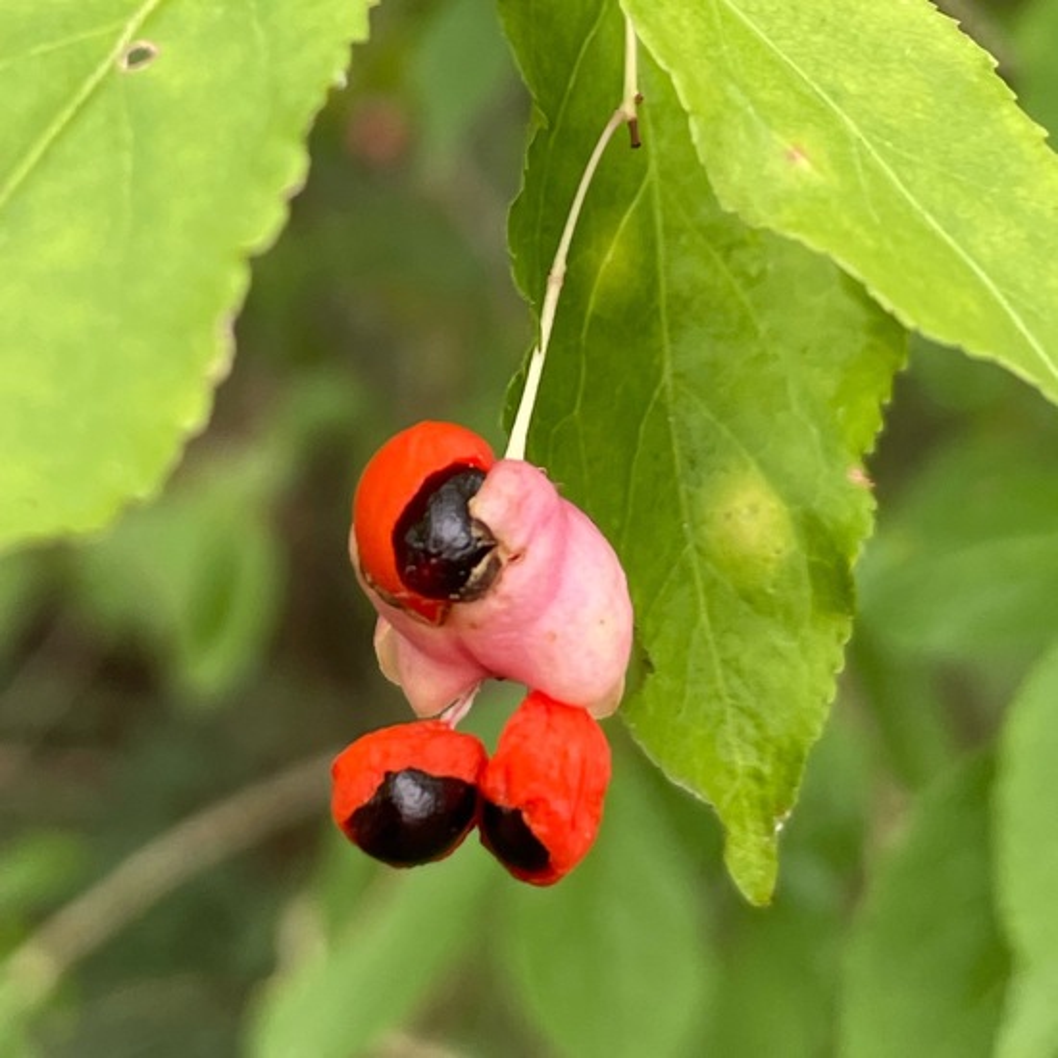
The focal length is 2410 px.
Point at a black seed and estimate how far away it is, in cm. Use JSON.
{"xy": [414, 818], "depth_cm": 8.8}
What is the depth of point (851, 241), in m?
0.083
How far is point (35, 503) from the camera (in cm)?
7.7
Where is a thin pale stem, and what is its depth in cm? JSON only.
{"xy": [564, 249], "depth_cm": 9.4}
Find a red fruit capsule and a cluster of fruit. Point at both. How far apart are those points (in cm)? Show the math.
Red fruit capsule: pixel (424, 518), depth ~ 8.8 cm
Cluster of fruit: pixel (476, 626), depth ~ 8.9 cm
Gap across the image ~ 0.4 cm
Depth gap = 8.9 - 8.8 = 0.1 cm
Total distance = sqrt(gap across the image**2 + depth gap**2) = sqrt(0.4**2 + 0.1**2) = 0.4 cm
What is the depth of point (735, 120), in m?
0.086
